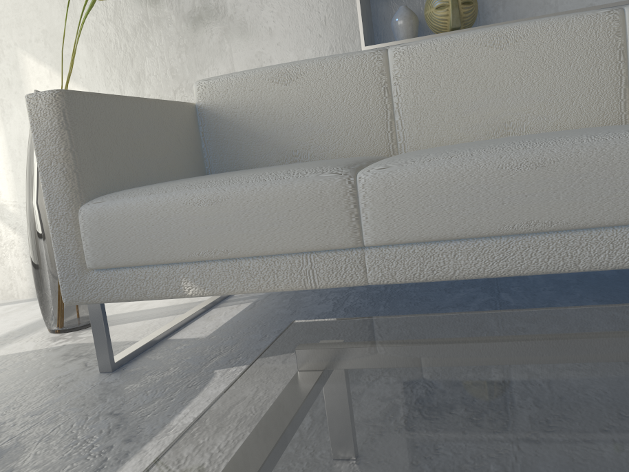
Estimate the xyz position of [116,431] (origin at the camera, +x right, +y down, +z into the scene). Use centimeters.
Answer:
(-32, 31, 98)

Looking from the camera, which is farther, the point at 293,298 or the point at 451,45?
the point at 293,298

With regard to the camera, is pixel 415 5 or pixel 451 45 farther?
pixel 415 5

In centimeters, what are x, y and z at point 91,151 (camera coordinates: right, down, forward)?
(-47, -18, 127)

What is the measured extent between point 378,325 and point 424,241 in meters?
0.36

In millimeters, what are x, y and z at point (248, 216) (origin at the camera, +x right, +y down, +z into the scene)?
(-120, -35, 1114)

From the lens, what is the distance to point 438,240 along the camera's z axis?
41.0 inches

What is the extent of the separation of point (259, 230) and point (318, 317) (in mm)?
464

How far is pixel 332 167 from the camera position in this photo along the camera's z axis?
3.62 feet

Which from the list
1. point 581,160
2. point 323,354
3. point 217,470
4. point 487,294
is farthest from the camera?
point 487,294

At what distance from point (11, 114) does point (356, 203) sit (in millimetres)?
1669

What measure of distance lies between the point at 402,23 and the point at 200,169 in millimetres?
762

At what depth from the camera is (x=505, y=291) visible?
1.53 meters

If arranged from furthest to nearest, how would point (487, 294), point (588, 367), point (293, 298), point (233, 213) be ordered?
1. point (293, 298)
2. point (487, 294)
3. point (233, 213)
4. point (588, 367)

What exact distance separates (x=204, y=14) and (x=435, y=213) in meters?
1.27

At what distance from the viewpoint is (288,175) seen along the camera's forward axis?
1.10 metres

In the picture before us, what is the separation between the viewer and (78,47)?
6.85 feet

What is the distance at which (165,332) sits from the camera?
151cm

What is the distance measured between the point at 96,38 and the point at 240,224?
129cm

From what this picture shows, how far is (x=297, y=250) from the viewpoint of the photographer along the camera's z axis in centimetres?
110

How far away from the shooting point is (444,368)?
56 centimetres

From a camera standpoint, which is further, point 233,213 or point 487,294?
point 487,294

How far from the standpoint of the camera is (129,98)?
4.70 ft
